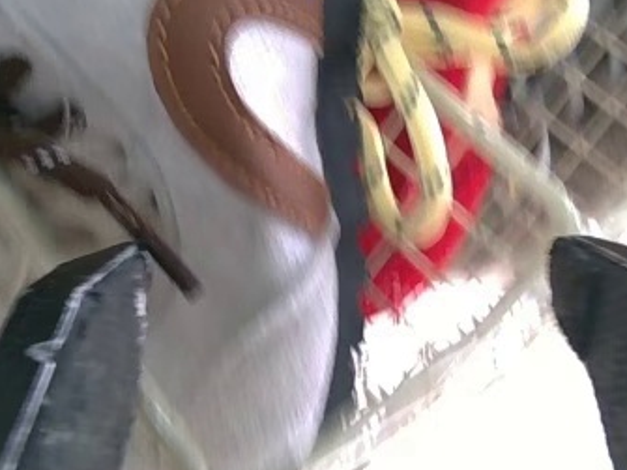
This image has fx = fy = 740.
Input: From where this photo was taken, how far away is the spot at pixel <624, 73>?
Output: Around 17.2cm.
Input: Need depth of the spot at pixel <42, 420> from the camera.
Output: Around 6.5cm.
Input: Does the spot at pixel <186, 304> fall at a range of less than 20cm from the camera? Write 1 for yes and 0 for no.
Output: 1
